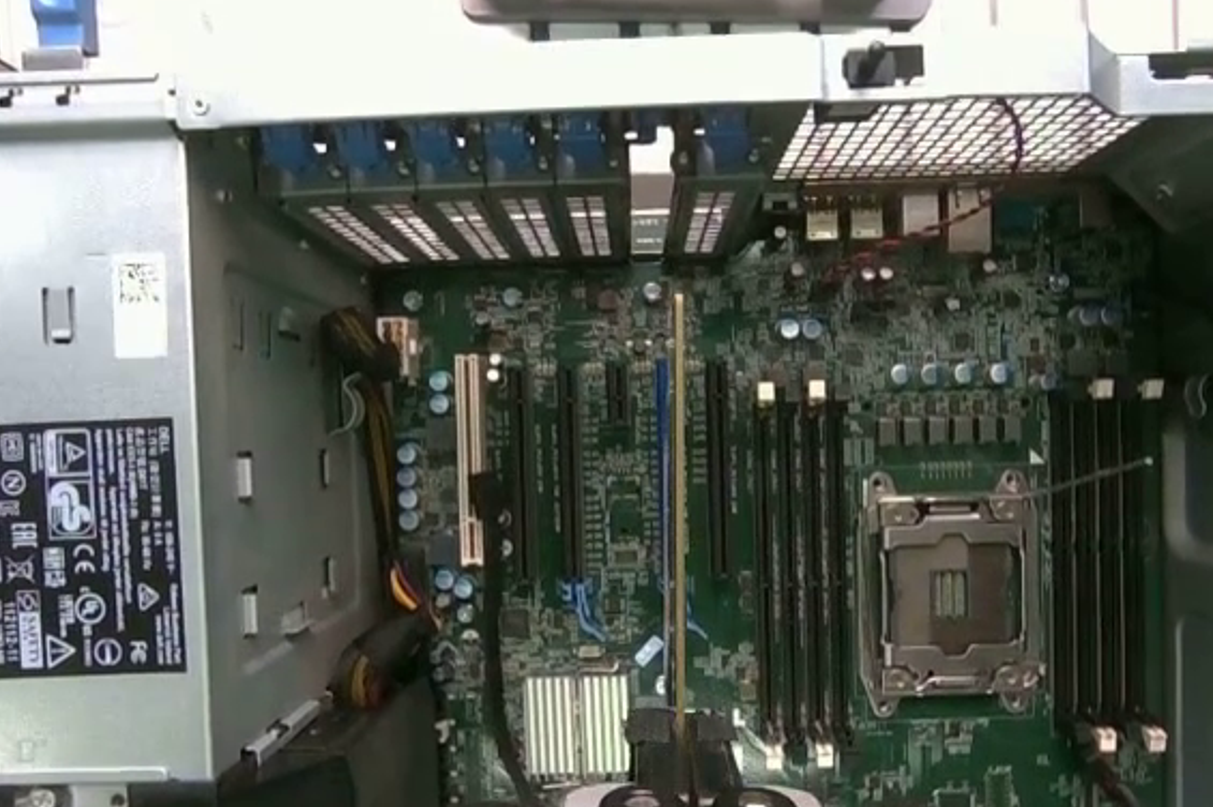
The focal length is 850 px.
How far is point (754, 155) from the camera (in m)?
0.245
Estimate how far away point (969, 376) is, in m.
0.349
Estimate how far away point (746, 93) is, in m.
0.205
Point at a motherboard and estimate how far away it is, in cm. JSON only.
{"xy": [919, 580], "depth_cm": 35.5}
